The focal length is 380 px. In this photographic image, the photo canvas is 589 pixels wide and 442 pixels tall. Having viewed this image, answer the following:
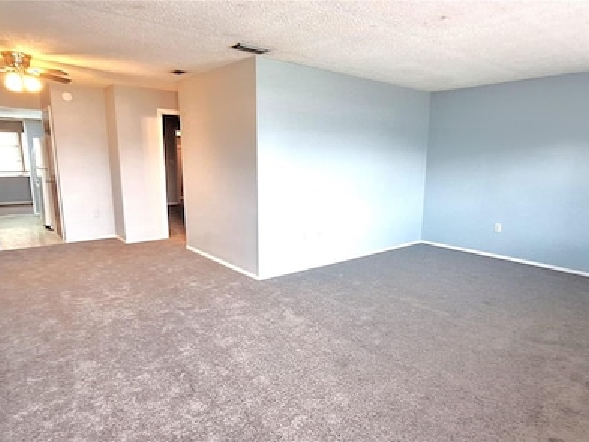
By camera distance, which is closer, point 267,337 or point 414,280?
point 267,337

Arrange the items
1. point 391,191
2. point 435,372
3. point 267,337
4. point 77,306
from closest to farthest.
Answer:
point 435,372 → point 267,337 → point 77,306 → point 391,191

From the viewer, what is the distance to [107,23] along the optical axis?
9.07 ft

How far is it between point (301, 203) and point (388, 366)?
2.22 m

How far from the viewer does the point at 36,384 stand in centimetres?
225

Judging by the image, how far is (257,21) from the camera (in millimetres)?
2642

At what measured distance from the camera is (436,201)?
5522 millimetres

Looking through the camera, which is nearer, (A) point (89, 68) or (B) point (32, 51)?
(B) point (32, 51)

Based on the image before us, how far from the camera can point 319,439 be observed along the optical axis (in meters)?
1.75

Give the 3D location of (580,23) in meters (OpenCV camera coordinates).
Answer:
(1.95, -1.35, 2.44)

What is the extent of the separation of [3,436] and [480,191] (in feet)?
16.9

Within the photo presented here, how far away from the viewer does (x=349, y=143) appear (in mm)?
4507

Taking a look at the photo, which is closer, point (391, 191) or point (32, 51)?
point (32, 51)

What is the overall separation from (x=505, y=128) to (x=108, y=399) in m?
4.90

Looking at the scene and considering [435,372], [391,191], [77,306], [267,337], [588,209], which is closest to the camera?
[435,372]

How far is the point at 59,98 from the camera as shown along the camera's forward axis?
212 inches

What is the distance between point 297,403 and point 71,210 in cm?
502

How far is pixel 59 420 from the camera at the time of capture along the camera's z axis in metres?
1.94

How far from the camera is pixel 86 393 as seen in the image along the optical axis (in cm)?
215

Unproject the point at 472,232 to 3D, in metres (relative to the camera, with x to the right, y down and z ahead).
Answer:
(2.50, 0.17, 5.12)

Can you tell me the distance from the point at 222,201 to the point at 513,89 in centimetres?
376

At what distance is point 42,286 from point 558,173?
18.4 ft

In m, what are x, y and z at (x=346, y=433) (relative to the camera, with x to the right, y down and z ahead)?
(0.26, 1.01, 1.78)
